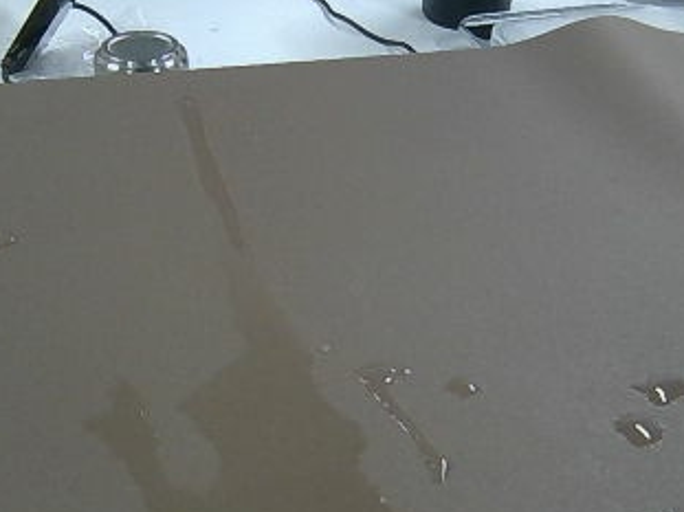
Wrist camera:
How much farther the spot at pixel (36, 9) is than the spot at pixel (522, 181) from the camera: 10.9 in.
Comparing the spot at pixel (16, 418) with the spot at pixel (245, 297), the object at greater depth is the spot at pixel (245, 297).
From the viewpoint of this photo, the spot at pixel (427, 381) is 12.4 in away.
